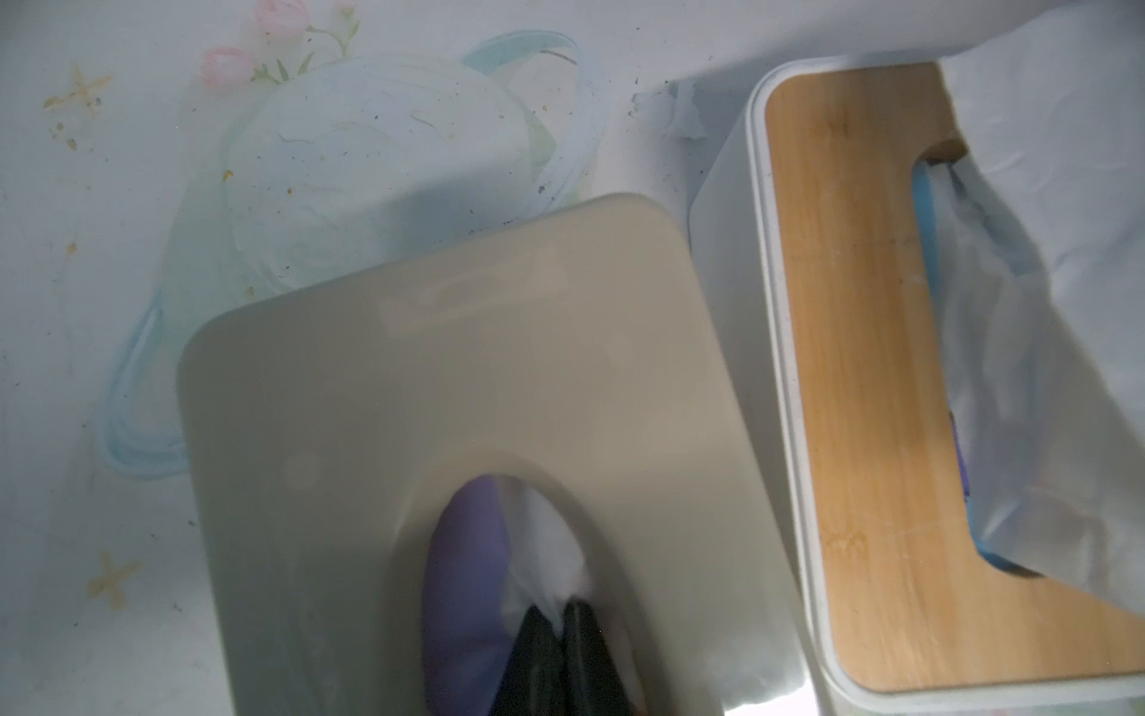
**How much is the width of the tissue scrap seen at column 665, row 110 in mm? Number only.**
27

